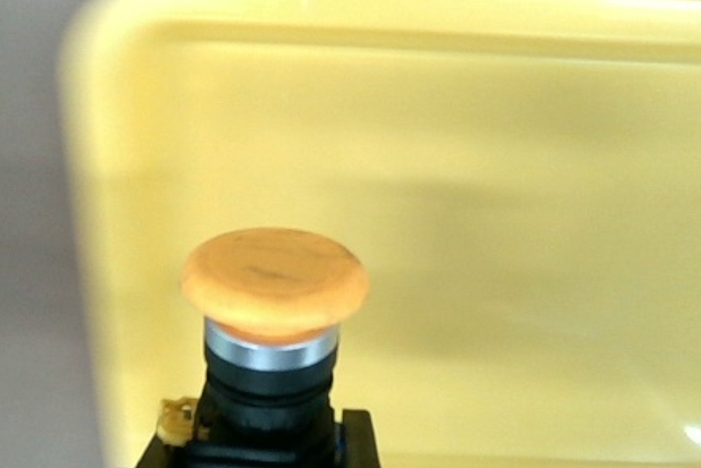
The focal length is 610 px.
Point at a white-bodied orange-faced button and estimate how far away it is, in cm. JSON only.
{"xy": [273, 285], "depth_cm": 12.6}
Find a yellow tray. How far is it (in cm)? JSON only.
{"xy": [566, 181], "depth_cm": 24.3}
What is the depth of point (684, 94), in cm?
22.9
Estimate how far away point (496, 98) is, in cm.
23.1
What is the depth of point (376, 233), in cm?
25.4
